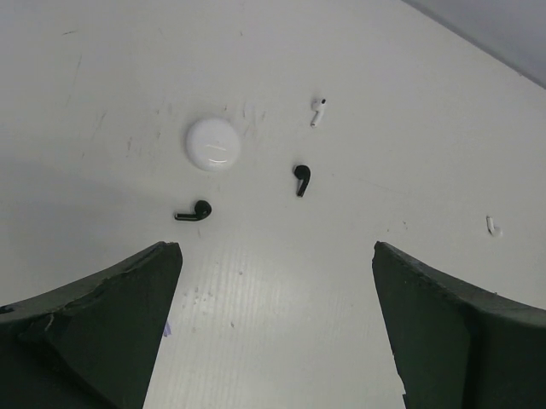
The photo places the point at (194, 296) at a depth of 29.5 cm.
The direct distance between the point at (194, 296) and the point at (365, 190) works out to 21.9 cm.
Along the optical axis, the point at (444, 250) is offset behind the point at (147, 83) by 13.5 cm.
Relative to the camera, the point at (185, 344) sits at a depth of 28.9 cm.
